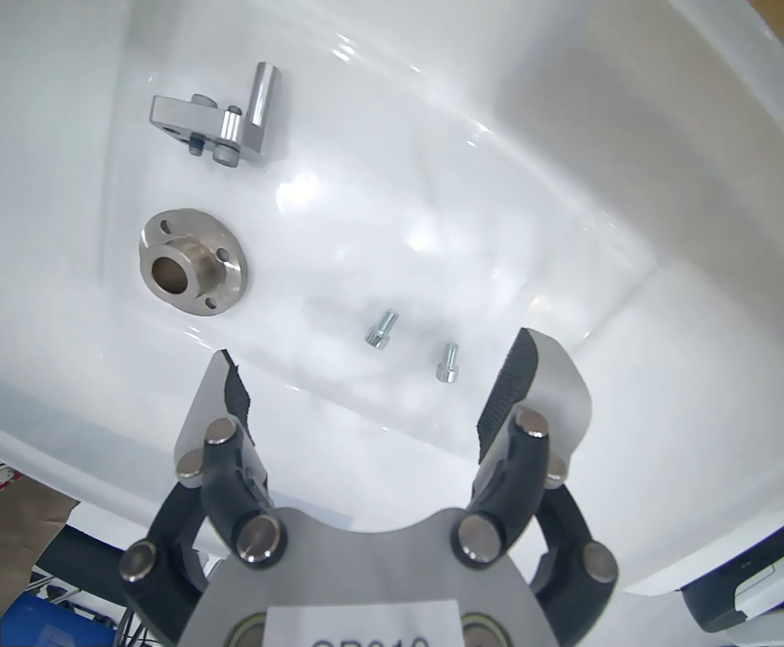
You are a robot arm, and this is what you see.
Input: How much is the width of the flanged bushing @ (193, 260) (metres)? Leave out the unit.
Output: 0.050
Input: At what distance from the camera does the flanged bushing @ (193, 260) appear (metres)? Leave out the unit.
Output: 0.142
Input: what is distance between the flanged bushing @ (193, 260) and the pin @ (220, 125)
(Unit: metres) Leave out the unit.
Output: 0.063
